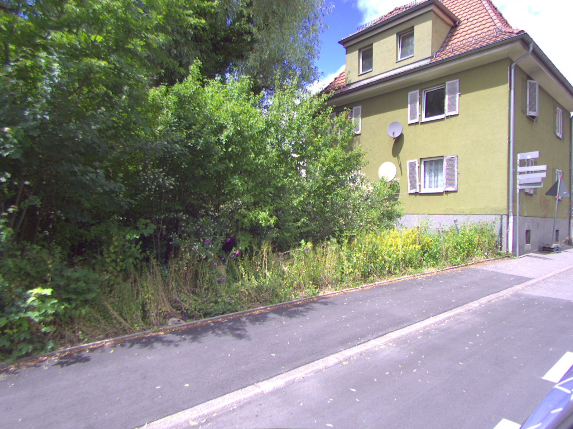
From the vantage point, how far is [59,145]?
394 centimetres

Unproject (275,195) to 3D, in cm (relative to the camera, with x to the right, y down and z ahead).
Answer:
(-23, -38, 748)

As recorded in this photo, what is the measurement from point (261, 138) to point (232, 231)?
191 centimetres

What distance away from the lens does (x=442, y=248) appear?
9.99 m

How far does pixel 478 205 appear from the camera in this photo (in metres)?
12.7

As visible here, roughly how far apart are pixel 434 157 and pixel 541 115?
459 cm

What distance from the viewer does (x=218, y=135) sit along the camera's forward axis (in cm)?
635

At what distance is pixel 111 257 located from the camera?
194 inches

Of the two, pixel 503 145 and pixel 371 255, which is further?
pixel 503 145

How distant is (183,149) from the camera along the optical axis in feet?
18.2

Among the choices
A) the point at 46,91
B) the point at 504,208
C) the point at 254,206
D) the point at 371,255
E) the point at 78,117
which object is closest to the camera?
the point at 46,91

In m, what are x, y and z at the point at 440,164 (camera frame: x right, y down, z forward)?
(6.03, -1.90, 14.06)

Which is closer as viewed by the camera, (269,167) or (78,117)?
(78,117)

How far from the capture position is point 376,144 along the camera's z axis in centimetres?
1590

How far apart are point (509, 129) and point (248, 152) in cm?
1015

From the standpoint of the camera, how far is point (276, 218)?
7.32m

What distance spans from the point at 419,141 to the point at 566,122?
8281mm

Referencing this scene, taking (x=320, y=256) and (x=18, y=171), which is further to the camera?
(x=320, y=256)

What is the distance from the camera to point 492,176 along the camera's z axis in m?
12.4

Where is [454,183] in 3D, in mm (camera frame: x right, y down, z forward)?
(6218, -1118, 13245)

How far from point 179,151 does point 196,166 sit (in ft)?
1.76

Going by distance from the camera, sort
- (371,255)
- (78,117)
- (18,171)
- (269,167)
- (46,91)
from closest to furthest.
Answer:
1. (46,91)
2. (18,171)
3. (78,117)
4. (269,167)
5. (371,255)

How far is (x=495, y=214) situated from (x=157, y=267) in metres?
11.2
